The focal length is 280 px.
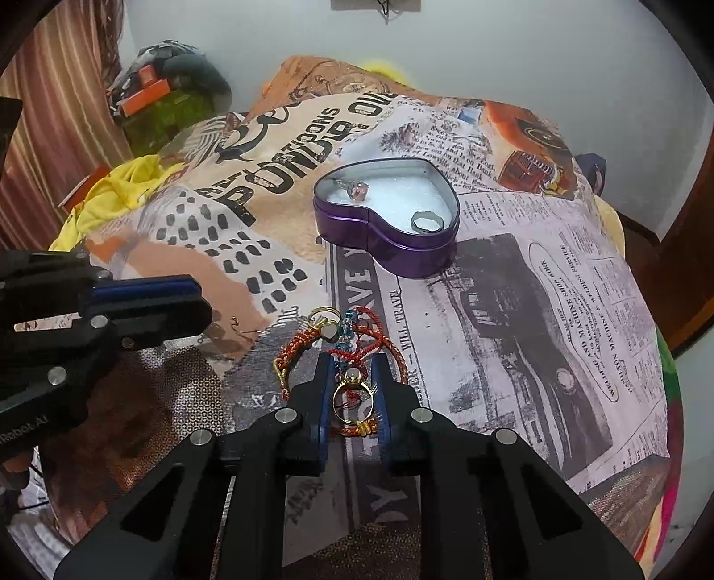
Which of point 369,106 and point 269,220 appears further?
point 369,106

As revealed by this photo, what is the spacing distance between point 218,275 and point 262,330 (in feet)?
0.136

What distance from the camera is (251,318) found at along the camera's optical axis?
0.471 feet

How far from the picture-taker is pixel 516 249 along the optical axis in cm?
17.6

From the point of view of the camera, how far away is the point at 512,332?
13.4 centimetres

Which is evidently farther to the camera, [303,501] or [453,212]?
[453,212]

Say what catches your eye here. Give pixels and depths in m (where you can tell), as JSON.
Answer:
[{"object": "pink-stone ring", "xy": [357, 190]}, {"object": "plain silver ring", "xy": [426, 222]}, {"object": "gold ring", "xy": [353, 399]}, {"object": "purple heart-shaped tin", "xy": [393, 241], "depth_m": 0.157}]

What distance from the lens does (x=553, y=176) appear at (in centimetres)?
25.9

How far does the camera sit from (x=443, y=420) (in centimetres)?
7.5

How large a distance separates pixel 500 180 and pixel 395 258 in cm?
17.4

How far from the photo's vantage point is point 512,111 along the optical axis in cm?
47.4

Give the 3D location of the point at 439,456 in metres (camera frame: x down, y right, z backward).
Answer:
(0.042, 0.024, -0.060)

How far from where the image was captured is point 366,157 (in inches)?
9.34

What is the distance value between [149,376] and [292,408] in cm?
7.6

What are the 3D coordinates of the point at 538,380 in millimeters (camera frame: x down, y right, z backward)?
(44, 97, -112)

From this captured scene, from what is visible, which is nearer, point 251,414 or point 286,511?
point 286,511

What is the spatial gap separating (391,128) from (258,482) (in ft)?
0.973

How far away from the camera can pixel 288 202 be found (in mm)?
201
